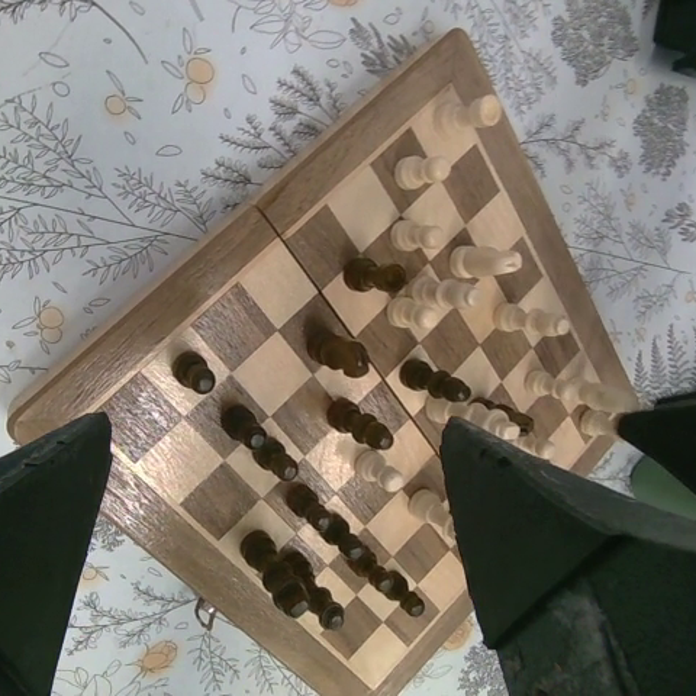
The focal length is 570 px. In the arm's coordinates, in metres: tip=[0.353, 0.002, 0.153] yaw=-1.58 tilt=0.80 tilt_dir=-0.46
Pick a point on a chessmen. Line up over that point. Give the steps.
Chessmen: at (366, 274)
Going straight down, the gripper lands at: (170, 358)
Error right in the picture: about 0.089 m
Error up in the picture: about 0.037 m
Picture right, in the arm's axes = (cos(yaw), sin(yaw)) = (cos(-1.58), sin(-1.58)) = (-0.009, -1.000)
Picture up, in the arm's axes = (-sin(yaw), cos(yaw)) = (1.000, -0.009)
Move = error right * picture right + error up * picture up = 0.089 * (-0.009, -1.000) + 0.037 * (1.000, -0.009) = (0.036, -0.089) m
Goal = tip + move = (0.353, 0.002) + (0.036, -0.089) = (0.389, -0.087) m
Distance to move = sqrt(0.036^2 + (-0.089)^2) = 0.096 m
Lined up to begin with (within 0.02 m)? 0.096 >= 0.02, so no
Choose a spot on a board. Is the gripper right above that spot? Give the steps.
Board: at (258, 283)
Going straight down, the gripper lands at: (170, 358)
Error right in the picture: about 0.042 m
Error up in the picture: about 0.032 m
Picture right, in the arm's axes = (cos(yaw), sin(yaw)) = (cos(-1.58), sin(-1.58)) = (-0.009, -1.000)
Picture up, in the arm's axes = (-sin(yaw), cos(yaw)) = (1.000, -0.009)
Move = error right * picture right + error up * picture up = 0.042 * (-0.009, -1.000) + 0.032 * (1.000, -0.009) = (0.032, -0.042) m
Goal = tip + move = (0.353, 0.002) + (0.032, -0.042) = (0.385, -0.040) m
Distance to move = sqrt(0.032^2 + (-0.042)^2) = 0.053 m
Lined up (within 0.02 m)? 0.053 >= 0.02, so no
